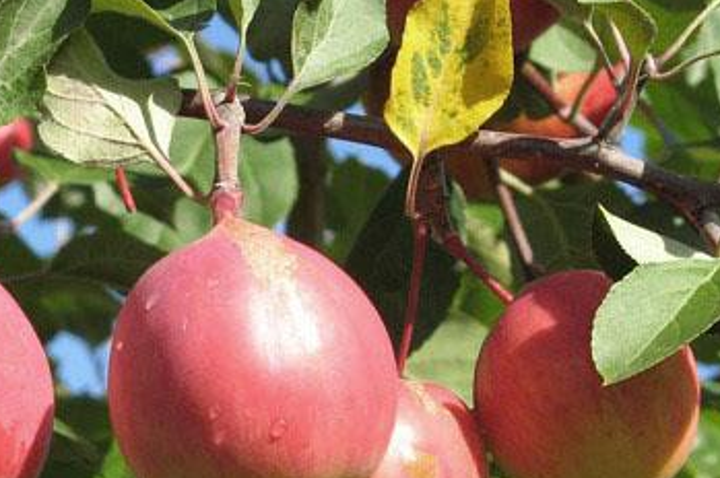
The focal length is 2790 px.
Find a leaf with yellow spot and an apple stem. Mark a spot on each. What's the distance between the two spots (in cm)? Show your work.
Leaf with yellow spot: at (452, 56), depth ≈ 50.3 cm
Apple stem: at (413, 289), depth ≈ 53.6 cm
Offset across the image ≈ 4.1 cm
Depth offset = 53.6 − 50.3 = 3.3 cm
Distance = √(offset across the image² + depth offset²) = √(4.1² + 3.3²) = 5.3 cm
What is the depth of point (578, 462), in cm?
52.2
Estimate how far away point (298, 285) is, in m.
0.475
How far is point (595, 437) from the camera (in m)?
0.518
